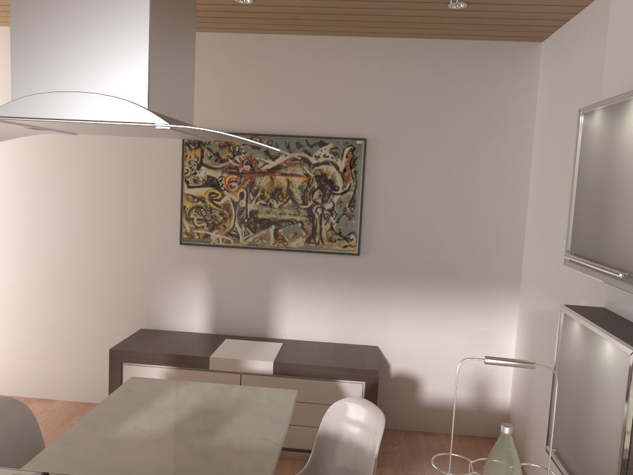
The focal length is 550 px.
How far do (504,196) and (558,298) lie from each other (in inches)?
35.8

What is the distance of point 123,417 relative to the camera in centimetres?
217

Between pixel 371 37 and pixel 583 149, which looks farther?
pixel 371 37

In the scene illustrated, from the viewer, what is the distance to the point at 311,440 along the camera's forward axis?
3.40 m

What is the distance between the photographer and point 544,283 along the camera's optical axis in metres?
3.26

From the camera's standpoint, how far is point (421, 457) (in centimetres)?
352

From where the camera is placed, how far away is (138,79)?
93cm

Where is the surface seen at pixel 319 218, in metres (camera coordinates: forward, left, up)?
(3.79, -0.02, 0.13)

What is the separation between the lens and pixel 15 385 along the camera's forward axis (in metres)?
4.13

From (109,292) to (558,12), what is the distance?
341cm

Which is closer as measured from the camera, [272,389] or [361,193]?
[272,389]

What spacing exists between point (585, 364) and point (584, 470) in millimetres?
348

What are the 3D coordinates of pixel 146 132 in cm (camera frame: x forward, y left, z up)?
(107, 33, 20)

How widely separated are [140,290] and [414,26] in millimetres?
2591

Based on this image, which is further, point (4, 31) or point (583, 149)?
point (4, 31)

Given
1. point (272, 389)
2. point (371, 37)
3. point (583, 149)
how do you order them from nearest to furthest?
point (583, 149), point (272, 389), point (371, 37)

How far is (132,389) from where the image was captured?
2.46 m

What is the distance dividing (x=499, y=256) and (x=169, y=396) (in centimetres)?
238

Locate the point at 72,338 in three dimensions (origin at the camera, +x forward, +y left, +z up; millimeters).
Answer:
(4051, 1802, -747)

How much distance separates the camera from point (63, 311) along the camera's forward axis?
4.04 m

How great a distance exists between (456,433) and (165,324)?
2.22 metres

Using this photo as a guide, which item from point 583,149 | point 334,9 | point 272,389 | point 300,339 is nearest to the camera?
point 583,149

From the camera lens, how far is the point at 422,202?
12.3 ft
